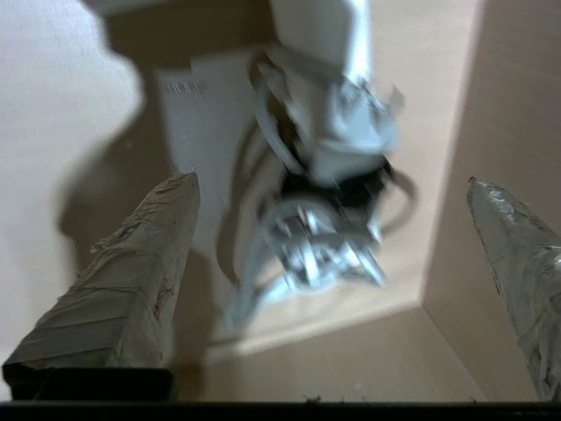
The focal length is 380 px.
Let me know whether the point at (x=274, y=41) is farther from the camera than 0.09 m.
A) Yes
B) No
A
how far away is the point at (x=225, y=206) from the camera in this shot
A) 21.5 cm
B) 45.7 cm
A
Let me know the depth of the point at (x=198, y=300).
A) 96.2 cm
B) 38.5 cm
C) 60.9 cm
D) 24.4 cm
D
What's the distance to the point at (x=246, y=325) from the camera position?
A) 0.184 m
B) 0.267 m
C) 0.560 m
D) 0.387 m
B
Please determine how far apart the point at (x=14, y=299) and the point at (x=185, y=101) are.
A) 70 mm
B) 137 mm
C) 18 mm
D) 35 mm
B
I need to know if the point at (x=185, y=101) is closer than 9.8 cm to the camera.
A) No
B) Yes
A
